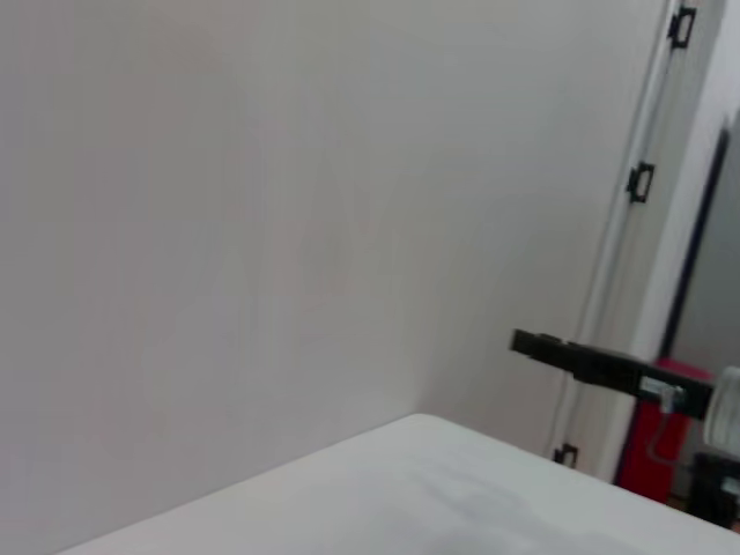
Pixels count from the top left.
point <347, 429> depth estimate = 70.4 cm
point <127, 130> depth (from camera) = 38.3 cm
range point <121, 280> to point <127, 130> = 8.6 cm
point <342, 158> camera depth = 58.0 cm
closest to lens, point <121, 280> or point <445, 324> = point <121, 280>
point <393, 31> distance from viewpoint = 60.0 cm
